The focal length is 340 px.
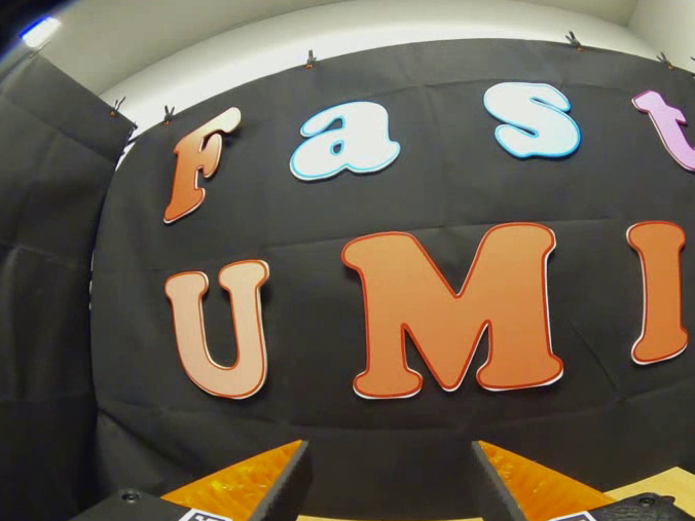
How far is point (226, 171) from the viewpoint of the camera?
821 millimetres

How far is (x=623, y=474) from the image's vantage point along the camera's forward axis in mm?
372

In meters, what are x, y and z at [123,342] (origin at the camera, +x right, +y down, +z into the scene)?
(-0.689, 0.248, 0.801)

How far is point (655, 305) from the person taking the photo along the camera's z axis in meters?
0.427

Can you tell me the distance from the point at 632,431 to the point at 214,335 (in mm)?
980

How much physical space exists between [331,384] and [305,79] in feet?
3.005

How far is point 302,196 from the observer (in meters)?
0.712

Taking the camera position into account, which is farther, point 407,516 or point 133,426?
point 133,426

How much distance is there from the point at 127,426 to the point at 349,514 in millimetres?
733

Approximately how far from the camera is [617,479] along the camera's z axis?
0.375 metres

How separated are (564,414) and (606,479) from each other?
0.261 metres

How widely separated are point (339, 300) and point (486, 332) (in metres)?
0.283

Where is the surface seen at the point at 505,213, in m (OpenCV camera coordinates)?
(0.292, -0.109, 0.564)

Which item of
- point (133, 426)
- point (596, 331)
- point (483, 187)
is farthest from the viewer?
point (133, 426)

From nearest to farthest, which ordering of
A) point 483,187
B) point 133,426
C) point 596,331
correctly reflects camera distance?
point 596,331, point 483,187, point 133,426

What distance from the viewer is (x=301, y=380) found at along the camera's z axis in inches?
24.84

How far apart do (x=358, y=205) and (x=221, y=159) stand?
0.461 m

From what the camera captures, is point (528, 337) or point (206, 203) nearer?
point (528, 337)

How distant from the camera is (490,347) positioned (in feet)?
1.701

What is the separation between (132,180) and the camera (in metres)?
0.978

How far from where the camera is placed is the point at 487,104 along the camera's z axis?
0.636 meters

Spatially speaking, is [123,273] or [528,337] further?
[123,273]

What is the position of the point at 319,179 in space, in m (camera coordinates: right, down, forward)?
(-0.066, -0.207, 0.716)
